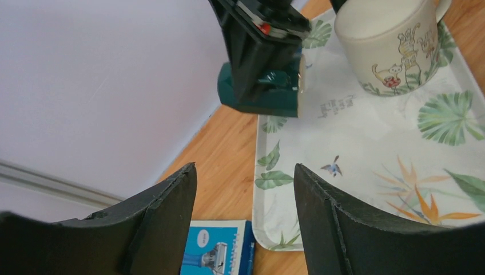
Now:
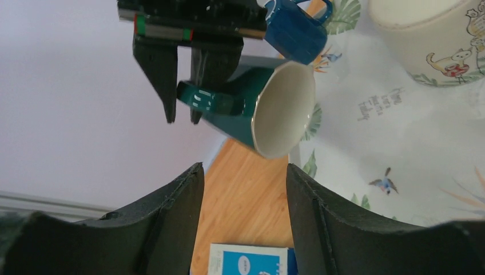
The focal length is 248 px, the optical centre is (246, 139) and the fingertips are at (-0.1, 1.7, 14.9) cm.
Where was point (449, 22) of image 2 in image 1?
[387, 41]
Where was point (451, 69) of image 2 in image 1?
[388, 81]
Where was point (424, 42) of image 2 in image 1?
[371, 54]
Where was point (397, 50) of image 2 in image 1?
[352, 59]
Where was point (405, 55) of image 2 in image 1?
[358, 65]
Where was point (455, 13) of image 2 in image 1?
[391, 34]
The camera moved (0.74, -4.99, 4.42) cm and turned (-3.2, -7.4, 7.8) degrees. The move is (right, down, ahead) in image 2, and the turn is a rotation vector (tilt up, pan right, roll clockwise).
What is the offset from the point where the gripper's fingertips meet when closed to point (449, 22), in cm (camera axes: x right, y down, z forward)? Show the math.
Match in image 1: (387, 41)
Lens distortion: small
Corrected for the turn = (387, 41) rotated by (3.2, 7.4, -7.8) degrees = (420, -8)
Shift in y = -8 - 22 = -30 px
Pixels from centre = -8 - 139 = -147 px
Depth = (focal length * move down - pixels from centre * move ahead) / shift = (248 * (-4.99) - (-147) * 4.42) / (-30) = (-1237.52 - (-649.74)) / (-30) = -587.78 / (-30) = 19.6 cm
Right of the camera ~ 16.2 cm
Down from the camera ~ -9.4 cm
From the fingertips = (right, down, depth) - fingertips = (16.2, -9.4, 19.6) - (-0.1, 1.7, 14.9) = (16.3, -11.1, 4.7) cm
Would closing now pinch that exact spot? no
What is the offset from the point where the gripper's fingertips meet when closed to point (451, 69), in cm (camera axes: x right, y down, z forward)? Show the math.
Match in image 1: (388, 81)
Lens distortion: small
Corrected for the turn = (388, 81) rotated by (3.2, 7.4, -7.8) degrees = (426, 37)
Shift in y = 37 - 69 = -32 px
Pixels from centre = 37 - 139 = -102 px
Depth = (focal length * move down - pixels from centre * move ahead) / shift = (248 * (-4.99) - (-102) * 4.42) / (-32) = (-1237.52 - (-450.84)) / (-32) = -786.68 / (-32) = 24.6 cm
Right of the camera ~ 20.6 cm
Down from the camera ~ -7.1 cm
From the fingertips = (right, down, depth) - fingertips = (20.6, -7.1, 24.6) - (-0.1, 1.7, 14.9) = (20.7, -8.8, 9.7) cm
Would closing now pinch that exact spot? no
